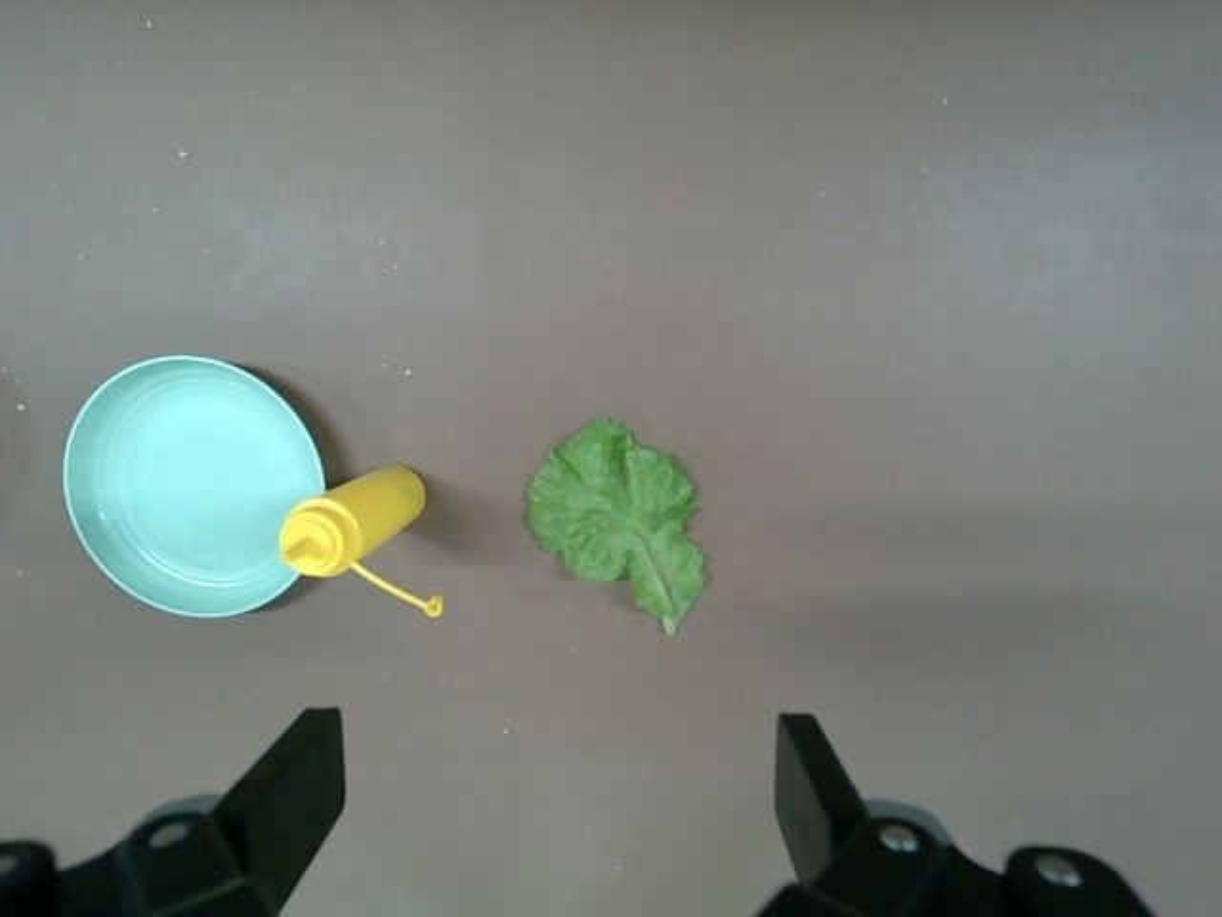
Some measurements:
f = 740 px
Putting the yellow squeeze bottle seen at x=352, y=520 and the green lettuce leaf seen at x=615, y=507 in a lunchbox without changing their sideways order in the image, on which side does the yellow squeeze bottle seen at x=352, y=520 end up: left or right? left
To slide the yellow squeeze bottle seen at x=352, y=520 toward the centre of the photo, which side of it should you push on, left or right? left
